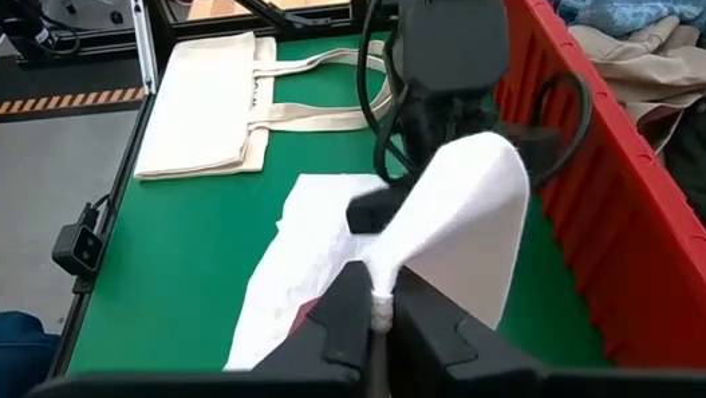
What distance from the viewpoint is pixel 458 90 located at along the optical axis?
265mm

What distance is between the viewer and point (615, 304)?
378mm

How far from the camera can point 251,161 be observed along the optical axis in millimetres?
587

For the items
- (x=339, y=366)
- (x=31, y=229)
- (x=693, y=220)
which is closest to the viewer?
(x=339, y=366)

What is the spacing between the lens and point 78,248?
46.7 cm

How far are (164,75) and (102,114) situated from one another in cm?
163.7

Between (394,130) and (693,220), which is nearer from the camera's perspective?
(693,220)

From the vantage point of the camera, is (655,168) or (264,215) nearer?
(655,168)

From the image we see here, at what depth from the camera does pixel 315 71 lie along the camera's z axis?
0.711 m

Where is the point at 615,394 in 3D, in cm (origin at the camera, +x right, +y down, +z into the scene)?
(2.1, 1.6, 3.6)

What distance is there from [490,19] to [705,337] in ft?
0.756

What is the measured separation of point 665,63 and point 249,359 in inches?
18.84

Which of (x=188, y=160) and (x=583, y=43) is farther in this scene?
(x=188, y=160)

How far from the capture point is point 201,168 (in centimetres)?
57.6

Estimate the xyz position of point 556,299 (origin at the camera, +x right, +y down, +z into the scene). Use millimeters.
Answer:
(206, 102, 450)

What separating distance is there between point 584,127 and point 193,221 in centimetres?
43.1

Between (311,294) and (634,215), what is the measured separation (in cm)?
26.7

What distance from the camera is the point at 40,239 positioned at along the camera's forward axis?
1.606 metres

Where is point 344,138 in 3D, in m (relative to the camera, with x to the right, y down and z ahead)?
(-0.012, -0.083, 0.611)

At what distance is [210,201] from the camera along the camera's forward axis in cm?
55.5

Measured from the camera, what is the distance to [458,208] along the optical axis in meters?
0.109

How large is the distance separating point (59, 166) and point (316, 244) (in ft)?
6.239

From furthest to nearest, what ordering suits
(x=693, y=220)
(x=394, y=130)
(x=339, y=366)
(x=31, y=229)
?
1. (x=31, y=229)
2. (x=394, y=130)
3. (x=693, y=220)
4. (x=339, y=366)
